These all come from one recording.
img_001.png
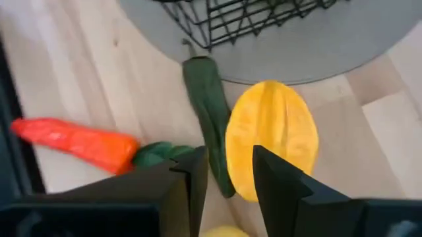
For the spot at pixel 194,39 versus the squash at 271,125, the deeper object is the spot at pixel 194,39.
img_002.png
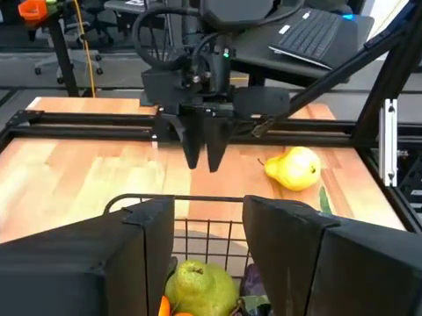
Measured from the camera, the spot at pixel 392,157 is 54.1 cm away.
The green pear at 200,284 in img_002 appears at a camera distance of 27.6 cm.
